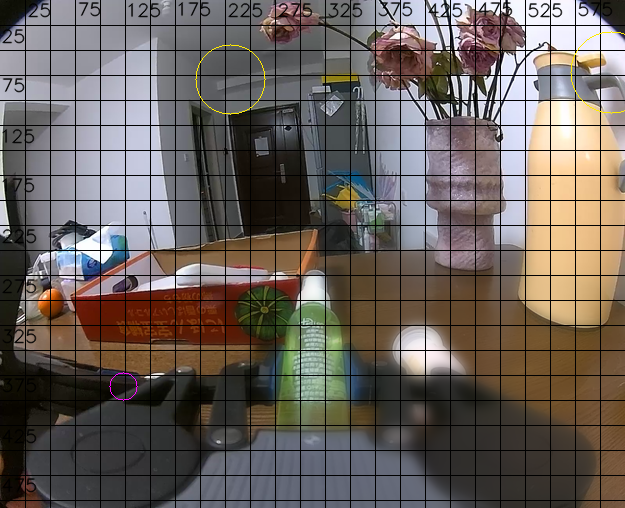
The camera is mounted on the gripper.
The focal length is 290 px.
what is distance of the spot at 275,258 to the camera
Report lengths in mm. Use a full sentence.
The spot at 275,258 is at a depth of 479 mm.
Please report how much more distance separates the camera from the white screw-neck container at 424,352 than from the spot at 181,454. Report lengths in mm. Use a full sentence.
In this image, the white screw-neck container at 424,352 is behind the spot at 181,454 by roughly 136 mm.
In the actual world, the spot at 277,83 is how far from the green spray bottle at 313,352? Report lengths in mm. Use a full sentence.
Measured point to point, the spot at 277,83 and the green spray bottle at 313,352 are 4821 mm apart.
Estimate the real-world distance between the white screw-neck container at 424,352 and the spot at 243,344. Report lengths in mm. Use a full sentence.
The segment joining the white screw-neck container at 424,352 and the spot at 243,344 has a length of 182 mm.
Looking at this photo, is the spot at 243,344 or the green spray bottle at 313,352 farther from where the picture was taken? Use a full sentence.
In this photo, of the spot at 243,344 and the green spray bottle at 313,352, the more distant one is the spot at 243,344.
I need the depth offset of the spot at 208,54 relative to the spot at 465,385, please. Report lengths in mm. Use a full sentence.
Compared with the spot at 465,385, the spot at 208,54 is farther from the lens by 2513 mm.
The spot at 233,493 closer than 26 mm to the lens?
No.
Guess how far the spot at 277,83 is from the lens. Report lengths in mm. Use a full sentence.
From the viewpoint of this photo, the spot at 277,83 is 3751 mm away.
